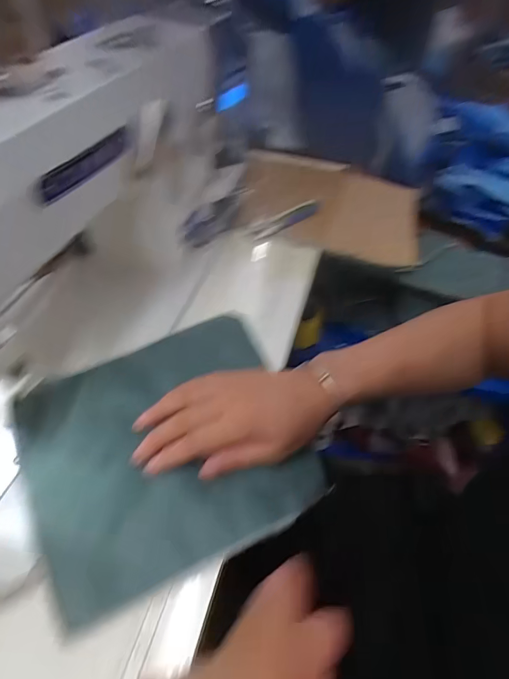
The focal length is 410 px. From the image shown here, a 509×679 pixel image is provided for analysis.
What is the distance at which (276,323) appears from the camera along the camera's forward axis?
449mm

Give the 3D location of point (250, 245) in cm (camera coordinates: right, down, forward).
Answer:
(-0.5, -12.2, 53.0)

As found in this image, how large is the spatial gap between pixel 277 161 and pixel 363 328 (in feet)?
0.986

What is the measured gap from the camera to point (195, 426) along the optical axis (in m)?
0.327

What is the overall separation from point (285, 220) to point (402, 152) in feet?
1.274

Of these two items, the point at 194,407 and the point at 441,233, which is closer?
the point at 194,407

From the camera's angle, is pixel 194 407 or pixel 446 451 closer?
pixel 194 407

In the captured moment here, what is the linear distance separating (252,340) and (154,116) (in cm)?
22.2

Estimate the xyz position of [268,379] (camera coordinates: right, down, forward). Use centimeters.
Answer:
(1.2, 3.4, 35.8)

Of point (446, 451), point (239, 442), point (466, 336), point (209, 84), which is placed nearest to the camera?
point (239, 442)

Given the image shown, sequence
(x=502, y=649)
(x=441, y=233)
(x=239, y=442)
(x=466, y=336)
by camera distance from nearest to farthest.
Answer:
(x=239, y=442) < (x=466, y=336) < (x=502, y=649) < (x=441, y=233)

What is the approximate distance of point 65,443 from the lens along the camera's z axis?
0.336 metres

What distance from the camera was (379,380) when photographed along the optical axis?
36.7cm

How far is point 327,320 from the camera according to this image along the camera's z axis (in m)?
0.683

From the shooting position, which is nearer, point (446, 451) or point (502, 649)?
point (502, 649)

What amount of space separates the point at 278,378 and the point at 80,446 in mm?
173

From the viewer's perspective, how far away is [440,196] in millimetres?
854

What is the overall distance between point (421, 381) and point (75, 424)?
1.006 ft

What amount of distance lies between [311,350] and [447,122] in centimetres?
54.1

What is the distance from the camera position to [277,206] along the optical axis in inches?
23.04

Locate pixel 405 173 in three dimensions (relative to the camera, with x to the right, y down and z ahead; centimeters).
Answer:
(30.3, -33.3, 82.6)

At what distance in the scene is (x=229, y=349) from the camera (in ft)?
1.359

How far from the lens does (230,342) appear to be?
418 millimetres
